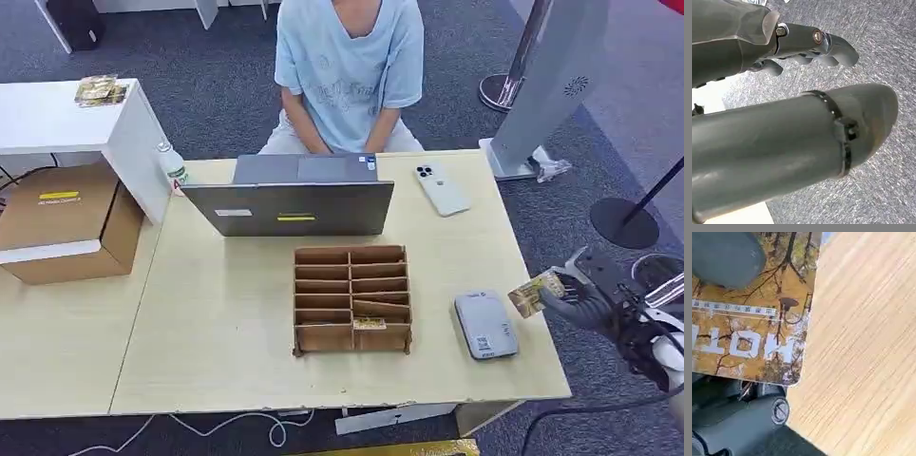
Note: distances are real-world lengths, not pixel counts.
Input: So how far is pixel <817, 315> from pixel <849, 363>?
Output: about 4.6 cm
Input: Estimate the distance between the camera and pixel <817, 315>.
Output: about 25.6 cm
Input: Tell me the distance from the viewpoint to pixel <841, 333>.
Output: about 26.8 cm
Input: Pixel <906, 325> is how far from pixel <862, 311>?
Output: about 4.1 cm
